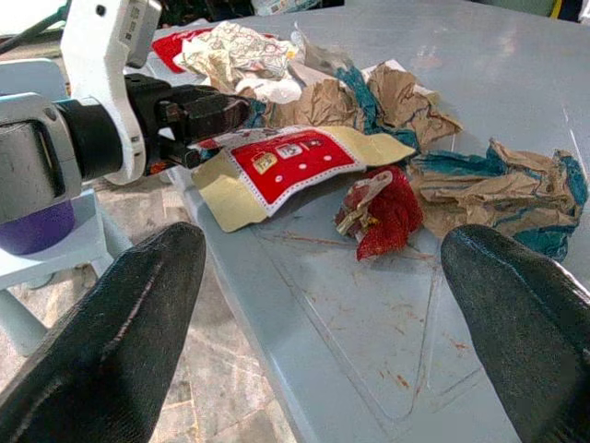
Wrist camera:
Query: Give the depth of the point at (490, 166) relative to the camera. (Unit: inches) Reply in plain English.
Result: Looks like 10.5 inches.
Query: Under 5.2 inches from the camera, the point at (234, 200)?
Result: No.
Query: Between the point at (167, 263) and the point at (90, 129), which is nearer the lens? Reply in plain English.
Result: That's the point at (167, 263).
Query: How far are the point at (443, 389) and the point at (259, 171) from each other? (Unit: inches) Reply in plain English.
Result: Best guess: 6.9 inches.
